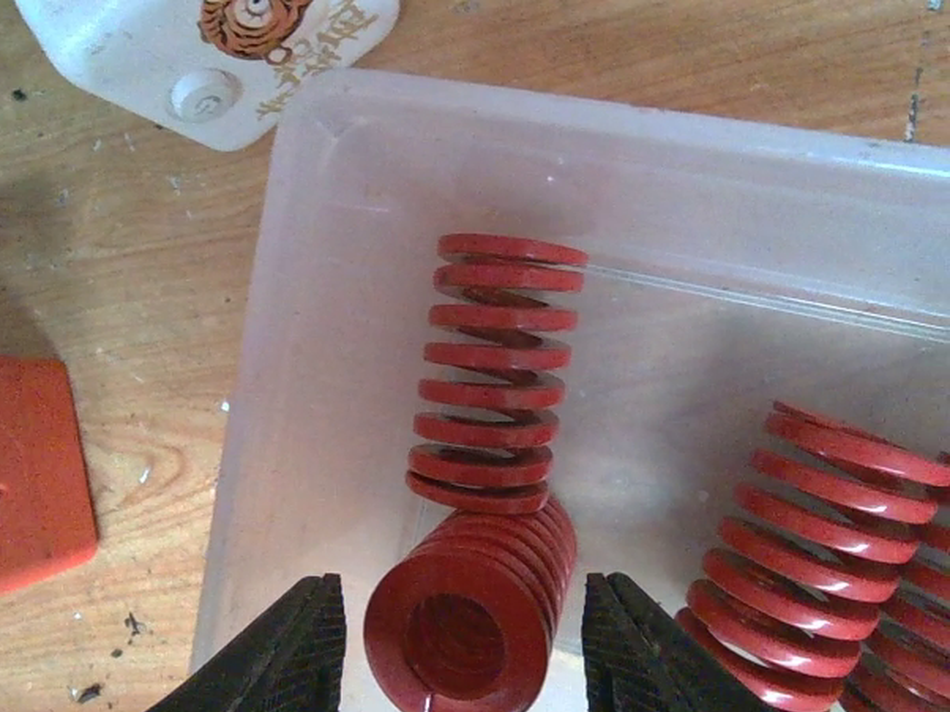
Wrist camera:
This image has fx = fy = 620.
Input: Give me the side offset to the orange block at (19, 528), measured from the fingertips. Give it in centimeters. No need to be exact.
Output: It's 11 centimeters left.
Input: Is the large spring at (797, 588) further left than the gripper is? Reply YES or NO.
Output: NO
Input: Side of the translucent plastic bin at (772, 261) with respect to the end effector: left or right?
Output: Right.
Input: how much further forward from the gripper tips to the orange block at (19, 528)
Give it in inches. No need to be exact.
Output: Estimated 2 inches.
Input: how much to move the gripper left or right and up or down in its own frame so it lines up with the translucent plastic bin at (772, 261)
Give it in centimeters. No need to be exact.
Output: The gripper should go 6 centimeters right and 4 centimeters up.
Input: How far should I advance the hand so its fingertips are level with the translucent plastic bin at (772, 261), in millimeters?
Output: About 46 millimeters along the axis.
